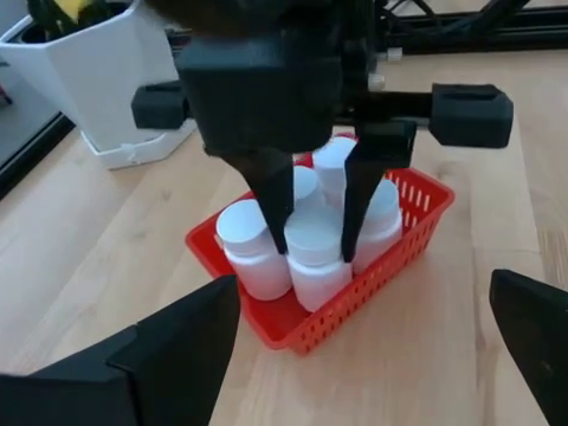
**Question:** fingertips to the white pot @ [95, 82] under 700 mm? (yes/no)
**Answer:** Yes.

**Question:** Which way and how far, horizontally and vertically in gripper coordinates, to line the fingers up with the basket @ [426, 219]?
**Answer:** Right 51 mm and down 28 mm.

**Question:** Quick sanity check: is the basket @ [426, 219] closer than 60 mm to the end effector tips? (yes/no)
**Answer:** No.

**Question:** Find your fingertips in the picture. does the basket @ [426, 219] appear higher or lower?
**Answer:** Higher.

